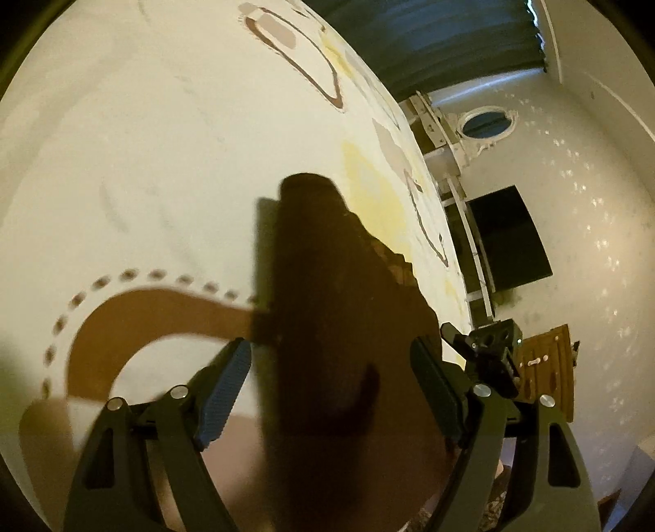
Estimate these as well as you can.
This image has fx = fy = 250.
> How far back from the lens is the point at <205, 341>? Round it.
0.09 meters
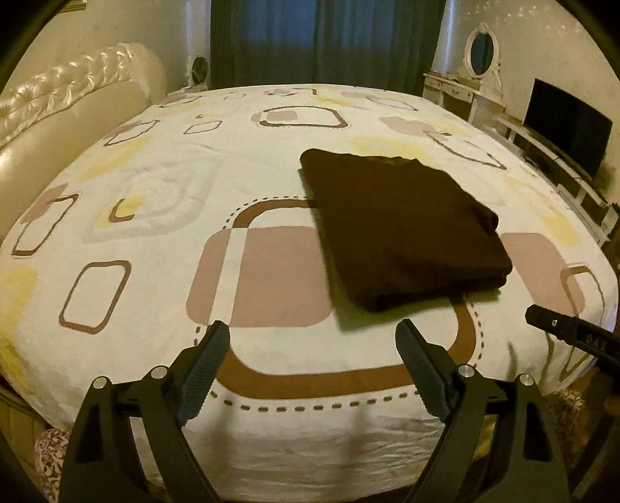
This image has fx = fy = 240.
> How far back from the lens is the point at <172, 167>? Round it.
0.36 meters
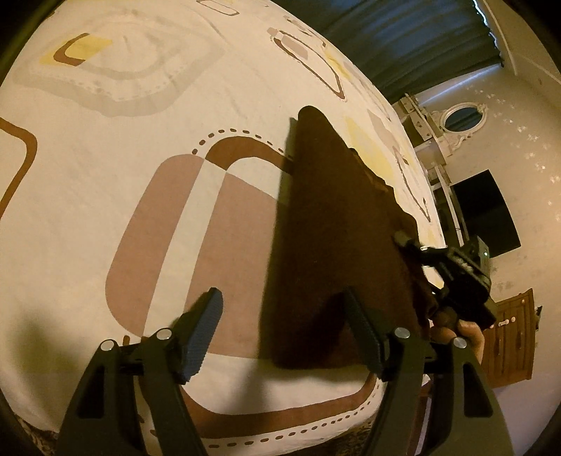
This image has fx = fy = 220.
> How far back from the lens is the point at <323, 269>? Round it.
0.14 meters
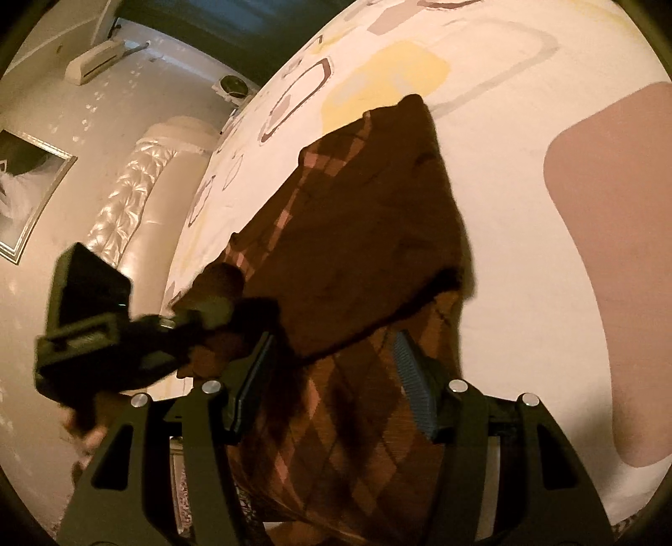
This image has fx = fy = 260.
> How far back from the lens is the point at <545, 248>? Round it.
0.09 meters
